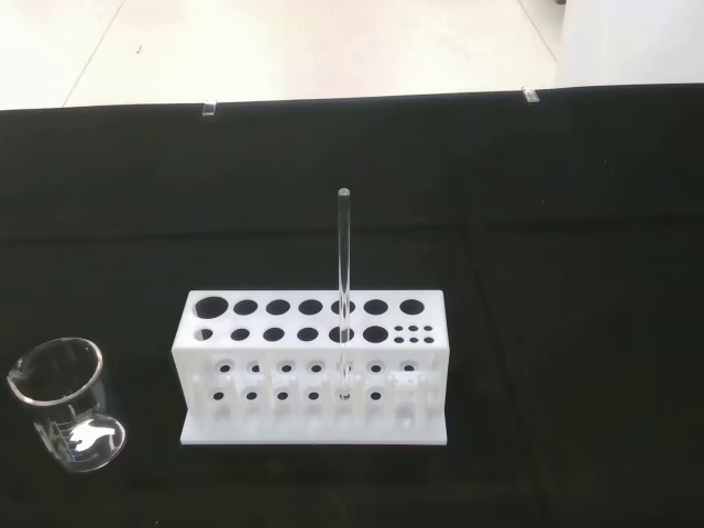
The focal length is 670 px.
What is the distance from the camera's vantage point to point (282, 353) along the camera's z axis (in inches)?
21.79

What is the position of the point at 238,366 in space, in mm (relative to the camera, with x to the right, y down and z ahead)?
(-98, 86, 563)

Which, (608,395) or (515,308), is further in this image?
(515,308)

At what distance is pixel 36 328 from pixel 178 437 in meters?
0.22

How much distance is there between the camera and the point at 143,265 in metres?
0.77

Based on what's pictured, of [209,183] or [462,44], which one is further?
[462,44]

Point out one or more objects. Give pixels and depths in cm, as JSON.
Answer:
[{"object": "rod", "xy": [344, 297], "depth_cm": 52.2}, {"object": "rack", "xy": [314, 369], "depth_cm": 56.5}]

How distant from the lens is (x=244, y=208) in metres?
0.85

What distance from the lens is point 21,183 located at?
89.5 cm

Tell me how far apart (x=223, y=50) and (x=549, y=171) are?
2283 mm

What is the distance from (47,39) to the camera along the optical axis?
2.99 meters

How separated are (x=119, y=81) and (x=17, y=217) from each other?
2031 millimetres

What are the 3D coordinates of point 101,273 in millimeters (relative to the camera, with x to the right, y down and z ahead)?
(-284, 10, 758)

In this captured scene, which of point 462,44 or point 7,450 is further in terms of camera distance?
point 462,44

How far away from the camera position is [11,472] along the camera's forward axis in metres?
0.57

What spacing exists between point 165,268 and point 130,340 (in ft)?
0.36

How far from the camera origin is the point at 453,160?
929mm

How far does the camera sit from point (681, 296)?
71.9 centimetres
